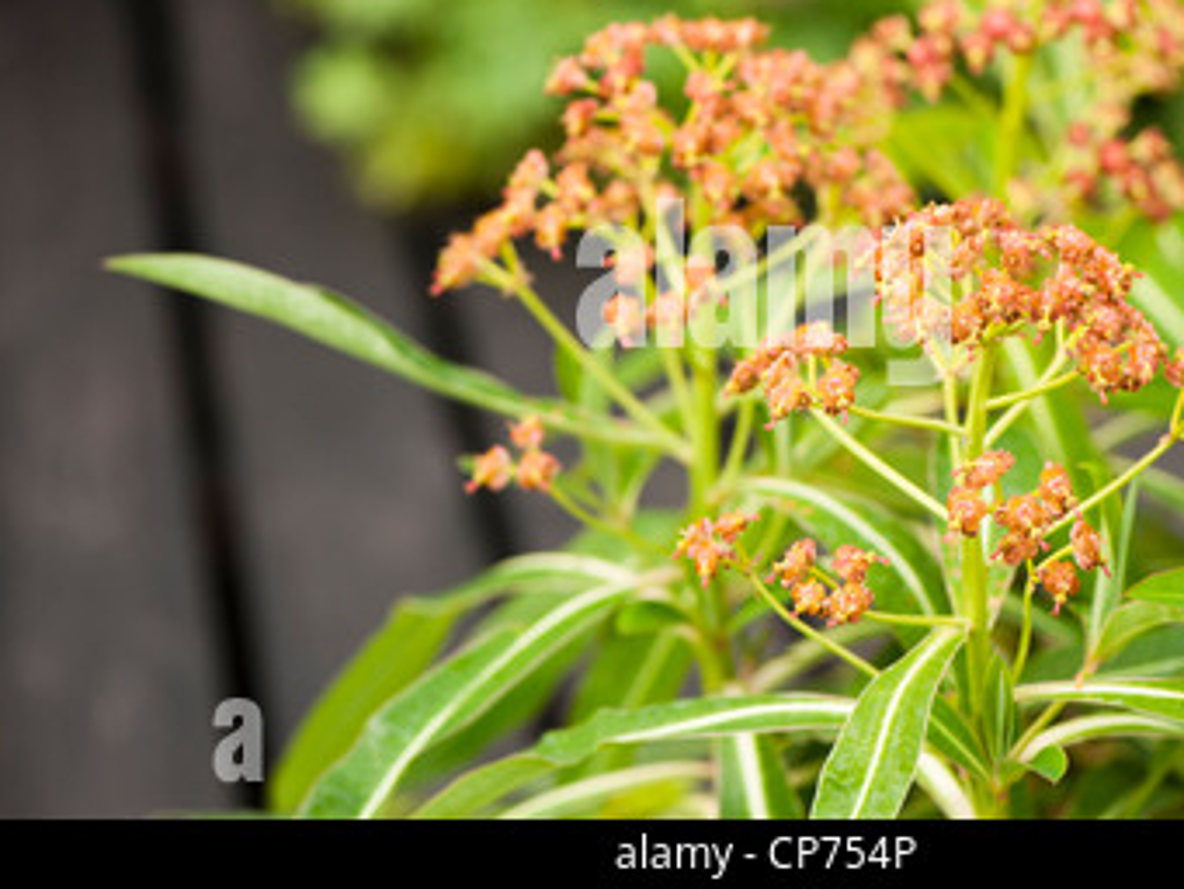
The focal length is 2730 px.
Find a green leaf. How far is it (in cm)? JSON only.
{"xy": [348, 331], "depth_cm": 85.6}
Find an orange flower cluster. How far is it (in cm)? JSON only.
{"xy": [703, 144], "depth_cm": 80.1}
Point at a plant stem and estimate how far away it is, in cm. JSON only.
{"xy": [977, 539], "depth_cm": 74.2}
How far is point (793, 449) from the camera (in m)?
0.88
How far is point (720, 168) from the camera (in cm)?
80.8
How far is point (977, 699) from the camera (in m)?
0.77
